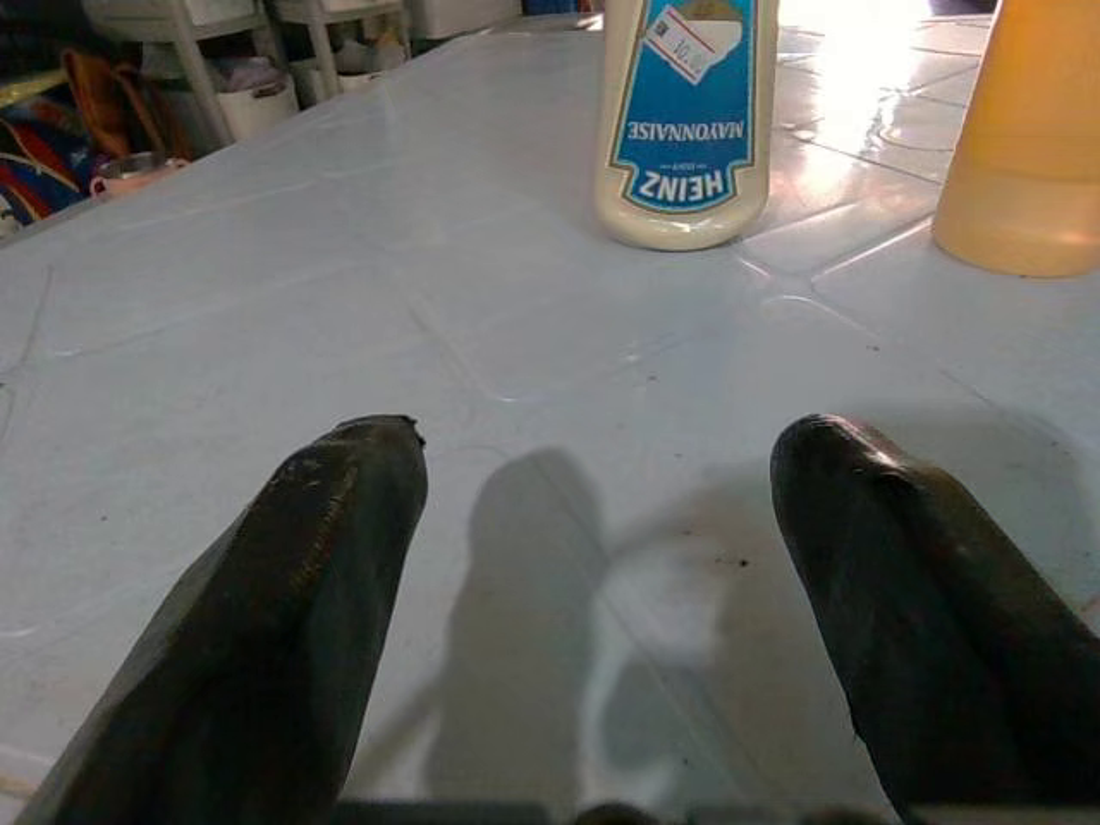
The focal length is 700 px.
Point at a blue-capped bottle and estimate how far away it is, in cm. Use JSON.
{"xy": [690, 64], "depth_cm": 20.1}
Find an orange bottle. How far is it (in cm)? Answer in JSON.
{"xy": [1018, 213], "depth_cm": 20.6}
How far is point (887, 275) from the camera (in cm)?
22.1
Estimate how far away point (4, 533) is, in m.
0.150
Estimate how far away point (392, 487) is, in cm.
9.1
